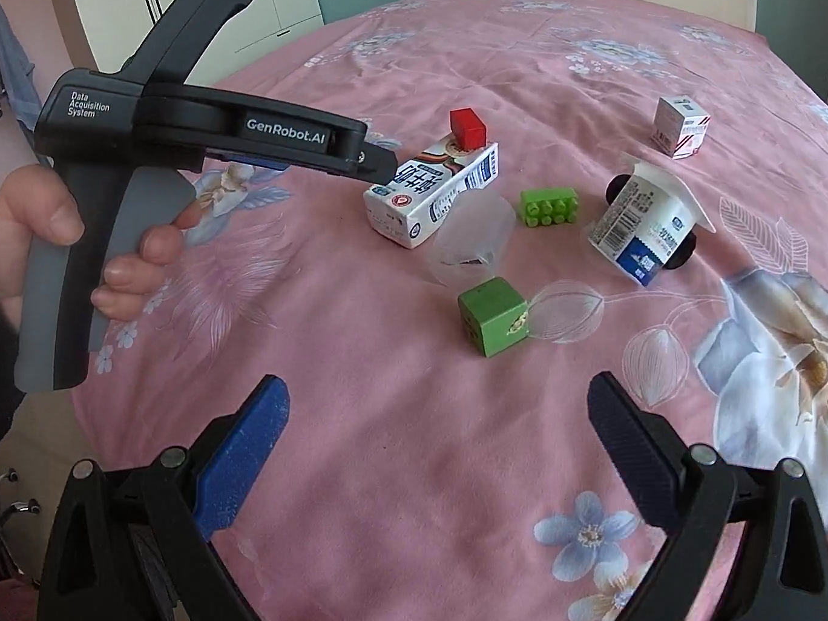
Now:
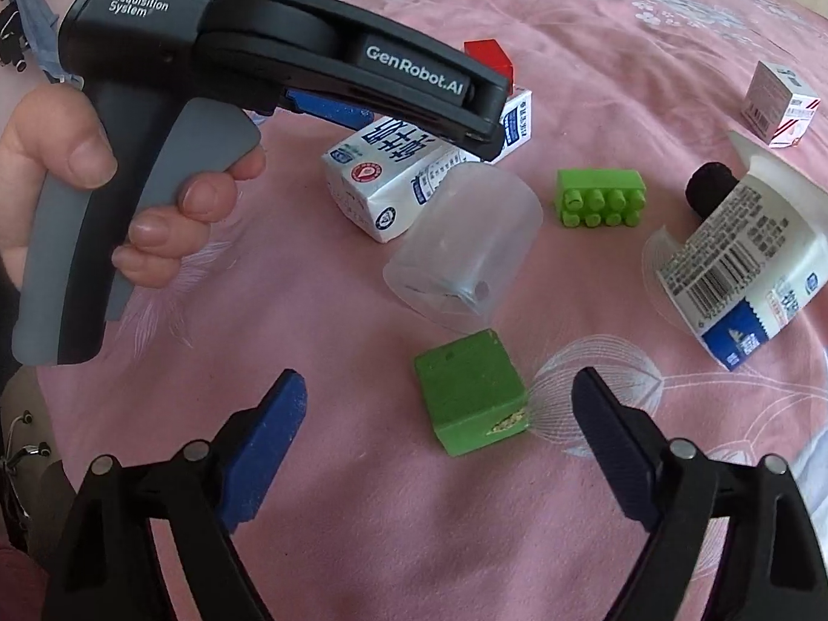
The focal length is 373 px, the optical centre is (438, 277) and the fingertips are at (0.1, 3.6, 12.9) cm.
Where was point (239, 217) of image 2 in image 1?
[289, 242]
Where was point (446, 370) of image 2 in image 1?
[478, 298]
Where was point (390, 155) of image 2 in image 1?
[414, 189]
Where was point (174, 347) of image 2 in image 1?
[261, 330]
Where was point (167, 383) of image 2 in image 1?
[257, 357]
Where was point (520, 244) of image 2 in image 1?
[506, 232]
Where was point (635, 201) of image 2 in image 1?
[571, 205]
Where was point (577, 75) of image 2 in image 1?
[525, 126]
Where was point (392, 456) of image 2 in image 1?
[448, 364]
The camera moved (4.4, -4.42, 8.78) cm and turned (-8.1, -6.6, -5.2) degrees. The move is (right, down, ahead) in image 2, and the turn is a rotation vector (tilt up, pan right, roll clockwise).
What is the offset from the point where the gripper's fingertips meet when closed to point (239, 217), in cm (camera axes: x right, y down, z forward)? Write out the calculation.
In image 1: (289, 242)
Lens distortion: too large to triangulate
Depth by eye ≈ 21.8 cm
Right of the camera ≈ -13.0 cm
Down from the camera ≈ -3.9 cm
From the fingertips = (right, down, depth) − fingertips = (-13.0, -3.9, 21.8) − (0.1, 3.6, 12.9) = (-13.1, -7.5, 8.9) cm
Between the fingers? no
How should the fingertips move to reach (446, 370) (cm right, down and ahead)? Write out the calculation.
In image 1: (478, 298)
Lens distortion: small
Corrected for the turn = (478, 298) rotated by (8.1, 6.6, 5.2) degrees = (523, 251)
Shift in y = 251 − 370 = -119 px
Pixels from centre = 251 − 277 = -26 px
Depth = (focal length × move down − pixels from centre × move ahead) ÷ shift = (373 × (-4.42) − (-26) × 8.78) ÷ (-119) = (-1648.66 − (-228.28)) ÷ (-119) = -1420.38 ÷ (-119) = 11.9 cm
Right of the camera = (x − centre x) × depth ÷ focal length = (446 − 438) × 11.9 ÷ 373 = 0.3 cm
Down from the camera = (y − centre y) × depth ÷ focal length = (370 − 277) × 11.9 ÷ 373 = 3.0 cm
From the fingertips = (right, down, depth) − fingertips = (0.3, 3.0, 11.9) − (0.1, 3.6, 12.9) = (0.2, -0.6, -1.0) cm
Between the fingers? yes
